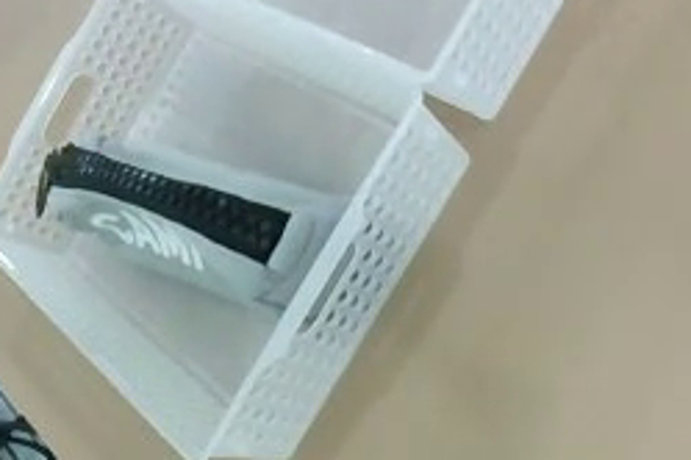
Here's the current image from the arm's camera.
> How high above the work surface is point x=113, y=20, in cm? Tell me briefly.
It's 6.0cm up.
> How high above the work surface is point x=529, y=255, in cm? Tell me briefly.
It's 0.0cm up.
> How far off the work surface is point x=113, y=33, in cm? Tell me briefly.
It's 5.4cm up.
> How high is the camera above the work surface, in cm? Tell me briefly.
It's 43.3cm up.
